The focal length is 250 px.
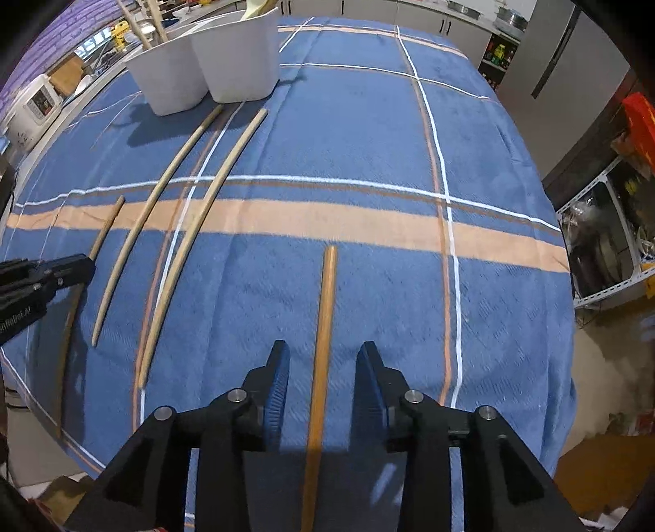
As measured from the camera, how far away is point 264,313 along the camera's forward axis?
5.26 inches

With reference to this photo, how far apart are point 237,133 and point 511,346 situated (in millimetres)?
261

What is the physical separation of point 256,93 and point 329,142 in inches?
3.90

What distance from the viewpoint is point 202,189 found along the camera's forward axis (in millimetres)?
159

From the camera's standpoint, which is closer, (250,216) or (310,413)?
(310,413)

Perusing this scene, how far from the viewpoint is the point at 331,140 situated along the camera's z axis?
0.564ft

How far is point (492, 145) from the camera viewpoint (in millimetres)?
179

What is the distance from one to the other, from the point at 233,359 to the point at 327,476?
0.084 m

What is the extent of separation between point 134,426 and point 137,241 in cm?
13.1

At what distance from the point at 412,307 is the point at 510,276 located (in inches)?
3.21

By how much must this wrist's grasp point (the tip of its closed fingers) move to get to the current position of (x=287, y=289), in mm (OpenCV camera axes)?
(-21, -33, 9)

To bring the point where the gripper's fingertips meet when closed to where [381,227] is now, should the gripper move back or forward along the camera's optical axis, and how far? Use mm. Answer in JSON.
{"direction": "forward", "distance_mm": 20}

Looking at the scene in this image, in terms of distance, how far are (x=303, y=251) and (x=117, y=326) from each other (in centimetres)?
14.1

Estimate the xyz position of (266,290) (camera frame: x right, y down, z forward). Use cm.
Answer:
(-3.2, 0.4, 13.8)

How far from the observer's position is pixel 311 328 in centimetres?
13.2

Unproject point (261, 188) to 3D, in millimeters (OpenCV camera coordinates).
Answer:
(-42, -64, 158)

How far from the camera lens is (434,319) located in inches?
5.20

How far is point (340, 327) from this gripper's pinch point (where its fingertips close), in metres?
0.016

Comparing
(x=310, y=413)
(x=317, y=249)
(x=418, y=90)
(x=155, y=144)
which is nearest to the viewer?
(x=310, y=413)

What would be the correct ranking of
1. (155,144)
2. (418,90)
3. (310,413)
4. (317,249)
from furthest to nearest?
(418,90) > (155,144) > (317,249) > (310,413)

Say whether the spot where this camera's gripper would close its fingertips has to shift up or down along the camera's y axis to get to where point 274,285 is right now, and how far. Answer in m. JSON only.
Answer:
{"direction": "up", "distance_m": 0.035}

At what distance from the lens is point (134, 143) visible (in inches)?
7.21

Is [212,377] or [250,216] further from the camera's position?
[250,216]

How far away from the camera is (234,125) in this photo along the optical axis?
180mm

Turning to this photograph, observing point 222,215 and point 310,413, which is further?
point 222,215

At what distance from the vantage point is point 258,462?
0.356 ft

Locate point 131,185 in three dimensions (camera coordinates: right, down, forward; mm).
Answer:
(-173, -88, 165)
